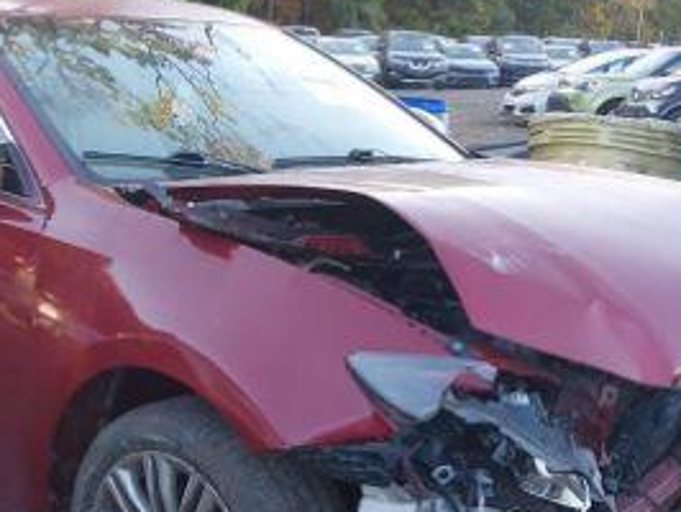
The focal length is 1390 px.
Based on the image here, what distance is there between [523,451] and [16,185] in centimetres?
151

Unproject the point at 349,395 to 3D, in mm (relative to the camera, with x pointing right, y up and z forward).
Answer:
(17, -281, 2812)

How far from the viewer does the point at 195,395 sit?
3142 millimetres

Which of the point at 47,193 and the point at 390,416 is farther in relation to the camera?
the point at 47,193

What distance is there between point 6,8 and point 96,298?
1.21 m

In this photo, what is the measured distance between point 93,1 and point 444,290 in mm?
1798

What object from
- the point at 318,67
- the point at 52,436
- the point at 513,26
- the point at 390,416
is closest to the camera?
the point at 390,416

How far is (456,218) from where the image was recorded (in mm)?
3134

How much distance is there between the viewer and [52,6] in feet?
13.8

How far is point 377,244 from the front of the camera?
331cm

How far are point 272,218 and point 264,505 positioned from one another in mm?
757

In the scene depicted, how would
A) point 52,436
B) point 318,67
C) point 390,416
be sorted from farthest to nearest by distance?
point 318,67, point 52,436, point 390,416

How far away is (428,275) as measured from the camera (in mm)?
3296

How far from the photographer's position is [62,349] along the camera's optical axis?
331 centimetres

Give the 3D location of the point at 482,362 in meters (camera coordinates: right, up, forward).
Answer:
(0.29, -0.22, 2.90)

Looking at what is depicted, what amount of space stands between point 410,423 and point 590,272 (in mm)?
566

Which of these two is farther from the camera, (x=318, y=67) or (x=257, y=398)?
(x=318, y=67)

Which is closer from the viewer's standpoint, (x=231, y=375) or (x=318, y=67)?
(x=231, y=375)

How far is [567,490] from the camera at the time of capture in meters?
2.77

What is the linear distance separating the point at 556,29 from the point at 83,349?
73647mm

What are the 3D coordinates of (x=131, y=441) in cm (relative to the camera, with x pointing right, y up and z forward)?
(-48, -43, 316)

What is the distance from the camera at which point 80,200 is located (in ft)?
11.1

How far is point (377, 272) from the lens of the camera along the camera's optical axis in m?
3.29
